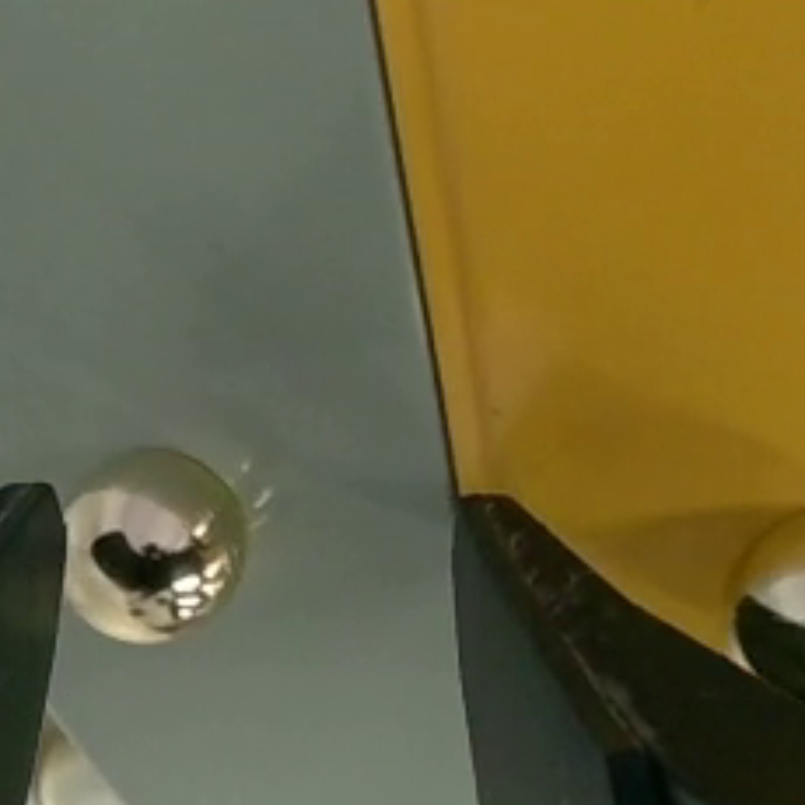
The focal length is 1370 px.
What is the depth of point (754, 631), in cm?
13.8
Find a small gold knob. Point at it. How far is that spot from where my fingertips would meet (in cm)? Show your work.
Where the fingertips would meet: at (256, 517), depth: about 14.9 cm
Small gold knob: at (159, 540), depth: about 14.8 cm
Ahead = object depth - fingertip depth = 14.8 - 14.9 = -0.1 cm
Right of the fingertips: about -1.0 cm
Down from the fingertips: about 0.2 cm
Distance = sqrt(ahead^2 + right^2 + down^2) = sqrt((-0.1)^2 + (-1.0)^2 + 0.2^2) = 1.0 cm
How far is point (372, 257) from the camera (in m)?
0.136
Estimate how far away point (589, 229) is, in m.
0.129
